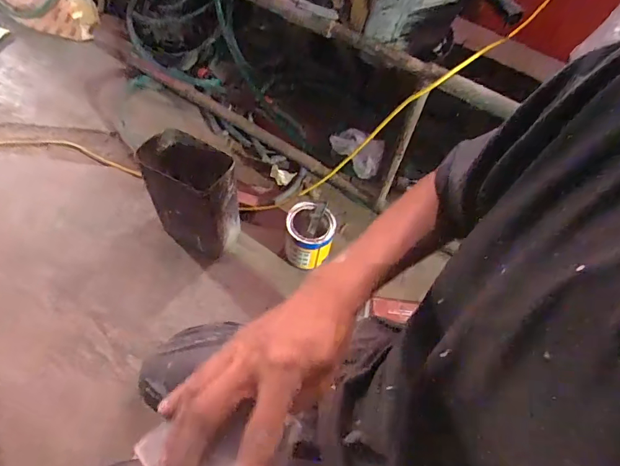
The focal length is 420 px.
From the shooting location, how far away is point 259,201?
3.475 ft

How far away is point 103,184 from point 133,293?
0.332 m

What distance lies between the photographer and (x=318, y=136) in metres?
1.162

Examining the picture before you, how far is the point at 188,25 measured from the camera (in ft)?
4.049

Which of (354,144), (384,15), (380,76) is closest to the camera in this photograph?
(384,15)

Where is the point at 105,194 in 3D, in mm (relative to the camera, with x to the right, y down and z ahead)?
(-517, -97, 1064)

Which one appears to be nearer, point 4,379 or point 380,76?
point 4,379

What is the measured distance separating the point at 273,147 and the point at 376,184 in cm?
30.7

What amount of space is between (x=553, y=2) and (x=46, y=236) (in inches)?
49.15

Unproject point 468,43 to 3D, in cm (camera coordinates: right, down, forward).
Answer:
(34.9, -41.8, 92.8)

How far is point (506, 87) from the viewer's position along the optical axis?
35.39 inches

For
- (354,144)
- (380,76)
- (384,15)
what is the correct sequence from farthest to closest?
(354,144), (380,76), (384,15)

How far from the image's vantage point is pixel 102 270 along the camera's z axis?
94.1 cm

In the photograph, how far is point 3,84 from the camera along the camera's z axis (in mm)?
1219

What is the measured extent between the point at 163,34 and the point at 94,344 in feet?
3.052

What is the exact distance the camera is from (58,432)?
0.802 m

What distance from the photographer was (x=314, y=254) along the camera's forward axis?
0.960 m

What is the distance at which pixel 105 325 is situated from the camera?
880 millimetres

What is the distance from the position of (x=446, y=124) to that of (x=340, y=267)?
801mm

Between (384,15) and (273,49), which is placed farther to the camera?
(273,49)

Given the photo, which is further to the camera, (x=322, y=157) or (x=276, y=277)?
(x=322, y=157)

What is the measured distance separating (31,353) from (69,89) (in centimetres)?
79.6

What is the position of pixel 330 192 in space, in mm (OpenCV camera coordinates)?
(56, -110, 1134)
